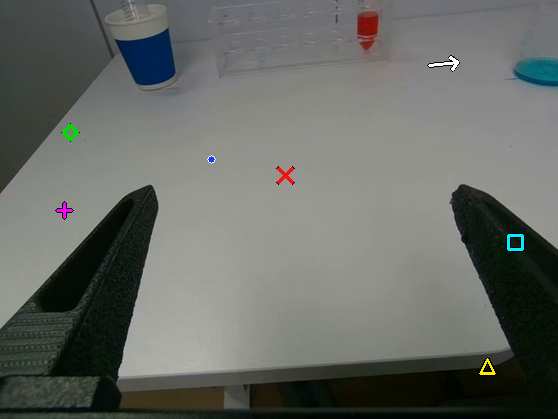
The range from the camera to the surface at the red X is 351 mm.
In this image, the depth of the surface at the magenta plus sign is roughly 348 mm.
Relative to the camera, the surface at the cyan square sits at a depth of 91 mm.
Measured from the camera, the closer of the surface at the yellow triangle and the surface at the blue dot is the surface at the yellow triangle.
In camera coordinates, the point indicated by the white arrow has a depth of 490 mm.
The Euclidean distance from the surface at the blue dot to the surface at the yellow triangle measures 290 mm.
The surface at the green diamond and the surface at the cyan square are 497 mm apart.
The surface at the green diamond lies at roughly 460 mm from the camera.
